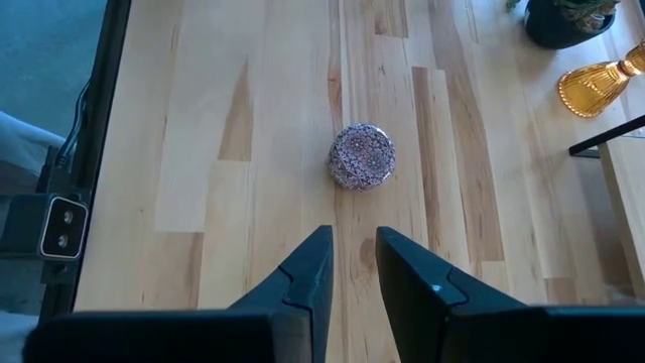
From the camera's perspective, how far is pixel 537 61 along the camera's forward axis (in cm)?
43.9

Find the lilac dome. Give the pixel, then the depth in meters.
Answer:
(361, 155), 0.306 meters

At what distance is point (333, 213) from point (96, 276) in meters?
0.213

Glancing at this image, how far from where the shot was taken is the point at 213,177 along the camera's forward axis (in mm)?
312

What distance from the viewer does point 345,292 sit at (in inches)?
12.15

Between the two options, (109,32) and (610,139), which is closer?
(109,32)

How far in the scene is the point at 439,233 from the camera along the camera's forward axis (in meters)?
0.344

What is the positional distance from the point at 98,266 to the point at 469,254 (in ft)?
1.150

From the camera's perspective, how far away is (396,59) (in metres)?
0.392

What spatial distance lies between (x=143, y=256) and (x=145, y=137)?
0.111 m

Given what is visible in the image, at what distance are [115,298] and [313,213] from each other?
185mm

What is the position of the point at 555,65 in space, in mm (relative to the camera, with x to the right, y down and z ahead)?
(311, -161, 444)

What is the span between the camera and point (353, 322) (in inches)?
11.94

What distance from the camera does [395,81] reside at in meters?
0.384

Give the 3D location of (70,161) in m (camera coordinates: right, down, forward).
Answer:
(-0.223, -0.018, 0.278)

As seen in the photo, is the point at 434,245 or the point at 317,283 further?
the point at 434,245

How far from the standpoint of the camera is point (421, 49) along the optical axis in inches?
15.91

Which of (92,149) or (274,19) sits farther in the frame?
(274,19)
